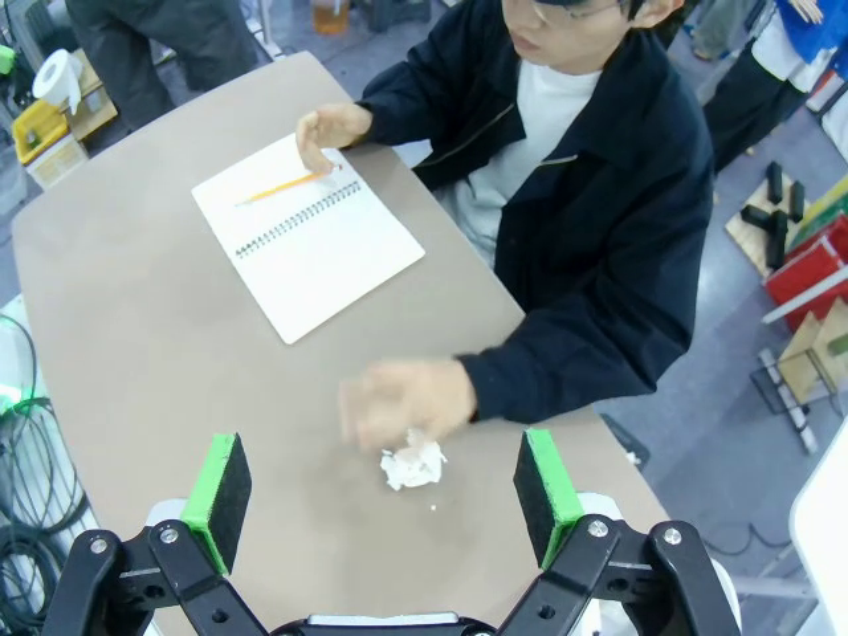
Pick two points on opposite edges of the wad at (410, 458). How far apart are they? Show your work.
Actual size ~ 6.9 cm
Opposite edges: (380, 465), (441, 452)
Apparent size = sqrt((441 - 380)**2 + (465 - 452)**2) = 62 px
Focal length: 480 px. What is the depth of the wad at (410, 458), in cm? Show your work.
Distance = focal length * actual size / apparent size = 480 * 6.9 / 62 = 53.4 cm
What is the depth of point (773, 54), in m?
1.032
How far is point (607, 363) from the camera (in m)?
0.513
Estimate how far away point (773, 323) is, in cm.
168.7
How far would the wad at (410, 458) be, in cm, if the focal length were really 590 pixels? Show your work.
Distance = focal length * actual size / apparent size = 590 * 6.9 / 62 = 65.7 cm
